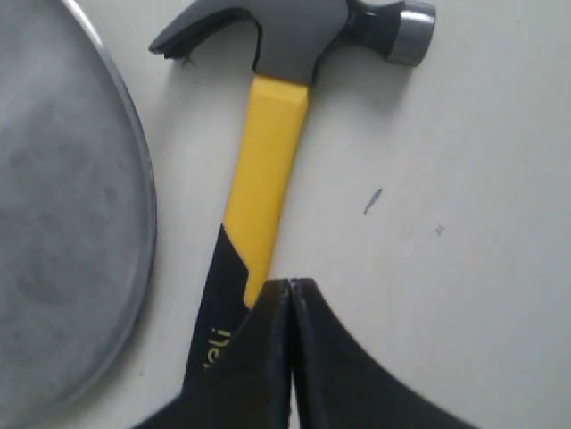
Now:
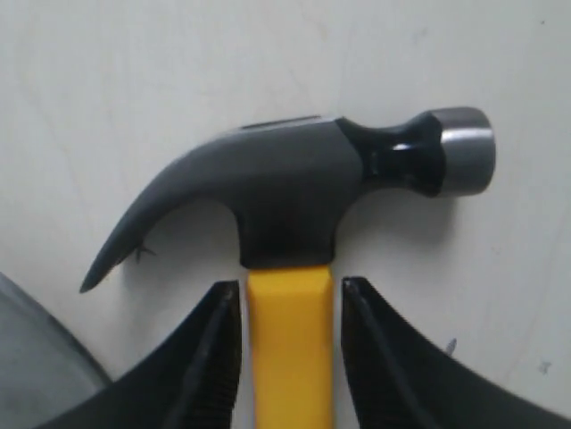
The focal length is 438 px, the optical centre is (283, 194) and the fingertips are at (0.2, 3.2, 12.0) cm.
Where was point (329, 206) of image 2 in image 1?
[319, 38]
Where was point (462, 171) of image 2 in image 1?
[407, 41]
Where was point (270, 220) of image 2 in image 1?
[279, 38]
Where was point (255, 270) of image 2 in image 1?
[260, 75]
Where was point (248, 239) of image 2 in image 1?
[261, 49]
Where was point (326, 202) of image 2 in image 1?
[317, 35]
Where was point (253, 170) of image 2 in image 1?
out of view
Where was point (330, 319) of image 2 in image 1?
[299, 131]
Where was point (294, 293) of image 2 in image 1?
[280, 99]
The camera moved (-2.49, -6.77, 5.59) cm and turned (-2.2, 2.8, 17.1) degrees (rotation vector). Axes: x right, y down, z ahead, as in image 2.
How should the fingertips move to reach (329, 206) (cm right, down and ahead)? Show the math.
Match in image 1: (319, 38)
Lens distortion: small
Corrected for the turn = (319, 38) rotated by (2.2, -2.8, -17.1) degrees = (248, 18)
Shift in y = 18 - 206 = -188 px
Pixels from centre = 18 - 194 = -176 px
Depth = (focal length * move down - pixels from centre * move ahead) / shift = (438 * (-6.77) - (-176) * 5.59) / (-188) = (-2965.26 - (-983.84)) / (-188) = -1981.42 / (-188) = 10.5 cm
Right of the camera = (x - centre x) * depth / focal length = (329 - 283) * 10.5 / 438 = 1.1 cm
Down from the camera = (y - centre y) * depth / focal length = (206 - 194) * 10.5 / 438 = 0.3 cm
Offset = (right, down, depth) - fingertips = (1.1, 0.3, 10.5) - (0.2, 3.2, 12.0) = (0.9, -2.9, -1.5) cm
Is that point where the fingertips would close? no
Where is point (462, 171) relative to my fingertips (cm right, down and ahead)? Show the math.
Match in image 1: (407, 41)
Lens distortion: small
Corrected for the turn = (407, 41) rotated by (2.2, -2.8, -17.1) degrees = (333, -3)
Shift in y = -3 - 171 = -174 px
Pixels from centre = -3 - 194 = -197 px
Depth = (focal length * move down - pixels from centre * move ahead) / shift = (438 * (-6.77) - (-197) * 5.59) / (-174) = (-2965.26 - (-1101.23)) / (-174) = -1864.03 / (-174) = 10.7 cm
Right of the camera = (x - centre x) * depth / focal length = (462 - 283) * 10.7 / 438 = 4.4 cm
Down from the camera = (y - centre y) * depth / focal length = (171 - 194) * 10.7 / 438 = -0.6 cm
Offset = (right, down, depth) - fingertips = (4.4, -0.6, 10.7) - (0.2, 3.2, 12.0) = (4.2, -3.8, -1.3) cm
Is that point where the fingertips would close? no
